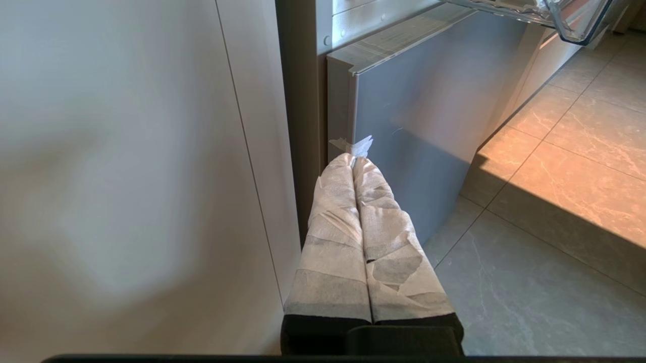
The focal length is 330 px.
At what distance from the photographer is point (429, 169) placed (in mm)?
703

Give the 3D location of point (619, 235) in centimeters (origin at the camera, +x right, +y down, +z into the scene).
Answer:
(103.2, 17.7, 113.5)

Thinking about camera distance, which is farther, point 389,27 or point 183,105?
point 389,27

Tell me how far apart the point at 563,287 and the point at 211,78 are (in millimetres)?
1172

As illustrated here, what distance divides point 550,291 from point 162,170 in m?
1.14

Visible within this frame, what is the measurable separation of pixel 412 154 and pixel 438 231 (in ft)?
2.17

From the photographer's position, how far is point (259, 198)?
46.0cm

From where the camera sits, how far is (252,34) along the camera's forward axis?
0.32 m

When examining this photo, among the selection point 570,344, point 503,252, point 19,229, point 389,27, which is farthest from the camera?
point 503,252

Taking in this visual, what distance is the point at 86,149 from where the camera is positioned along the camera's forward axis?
0.26 meters

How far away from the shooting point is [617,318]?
36.93 inches

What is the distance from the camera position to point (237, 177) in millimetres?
403

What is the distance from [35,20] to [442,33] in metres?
0.43

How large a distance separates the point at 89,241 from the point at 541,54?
5.217ft

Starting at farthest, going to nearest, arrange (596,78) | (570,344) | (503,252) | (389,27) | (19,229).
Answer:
(596,78) > (503,252) > (570,344) > (389,27) > (19,229)

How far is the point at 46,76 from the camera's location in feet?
0.70

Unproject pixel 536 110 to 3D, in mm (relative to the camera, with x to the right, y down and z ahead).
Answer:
(1091, -381, 1670)

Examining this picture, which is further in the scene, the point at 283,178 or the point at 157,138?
the point at 283,178

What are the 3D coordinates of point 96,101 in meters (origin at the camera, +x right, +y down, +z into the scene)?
(-0.169, -0.062, 0.244)

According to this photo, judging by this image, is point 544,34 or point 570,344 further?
point 544,34

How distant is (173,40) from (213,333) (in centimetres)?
46.2

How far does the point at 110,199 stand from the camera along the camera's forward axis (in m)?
0.29

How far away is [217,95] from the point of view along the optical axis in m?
0.33
